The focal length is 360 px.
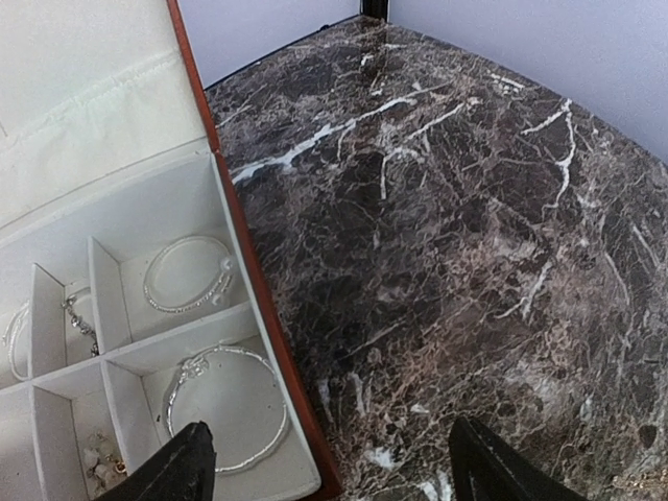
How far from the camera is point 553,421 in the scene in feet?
0.496

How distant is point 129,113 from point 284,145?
0.421ft

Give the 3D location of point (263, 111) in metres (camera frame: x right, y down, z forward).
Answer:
(-0.055, -0.125, 0.299)

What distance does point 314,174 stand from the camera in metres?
0.252

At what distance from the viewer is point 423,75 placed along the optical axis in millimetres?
323

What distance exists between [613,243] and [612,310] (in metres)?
0.058

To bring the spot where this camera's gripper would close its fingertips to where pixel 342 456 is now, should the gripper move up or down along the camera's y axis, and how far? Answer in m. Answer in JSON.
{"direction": "down", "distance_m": 0.045}

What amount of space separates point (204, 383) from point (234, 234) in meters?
0.081

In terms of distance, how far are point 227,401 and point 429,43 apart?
1.372ft

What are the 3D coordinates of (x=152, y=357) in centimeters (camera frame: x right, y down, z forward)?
(-8.7, 5.3, 16.1)

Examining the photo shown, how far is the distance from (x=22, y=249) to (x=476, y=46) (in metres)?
0.551

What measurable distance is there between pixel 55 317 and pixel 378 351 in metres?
0.200

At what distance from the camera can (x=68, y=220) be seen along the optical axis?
172 millimetres

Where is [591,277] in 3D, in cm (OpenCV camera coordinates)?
(17.9, 1.7, 19.5)

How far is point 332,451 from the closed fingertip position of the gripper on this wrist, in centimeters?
7.6

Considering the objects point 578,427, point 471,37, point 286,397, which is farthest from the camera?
point 471,37

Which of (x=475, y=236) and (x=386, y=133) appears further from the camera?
(x=386, y=133)

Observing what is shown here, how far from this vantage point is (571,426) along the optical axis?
14.8cm

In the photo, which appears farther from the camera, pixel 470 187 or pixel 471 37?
pixel 471 37

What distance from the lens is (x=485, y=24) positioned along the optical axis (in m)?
0.380

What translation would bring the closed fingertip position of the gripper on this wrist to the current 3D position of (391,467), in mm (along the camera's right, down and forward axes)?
(30, 49, 57)

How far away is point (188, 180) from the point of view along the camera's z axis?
18.8 cm

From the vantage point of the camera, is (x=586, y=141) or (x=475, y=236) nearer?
(x=475, y=236)

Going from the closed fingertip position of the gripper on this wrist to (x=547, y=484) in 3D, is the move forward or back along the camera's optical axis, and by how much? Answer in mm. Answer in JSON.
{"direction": "back", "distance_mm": 40}

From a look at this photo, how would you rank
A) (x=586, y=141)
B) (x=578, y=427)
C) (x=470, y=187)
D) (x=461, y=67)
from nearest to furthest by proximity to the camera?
(x=578, y=427) → (x=470, y=187) → (x=586, y=141) → (x=461, y=67)

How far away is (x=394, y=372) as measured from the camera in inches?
6.90

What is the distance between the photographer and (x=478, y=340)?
180 mm
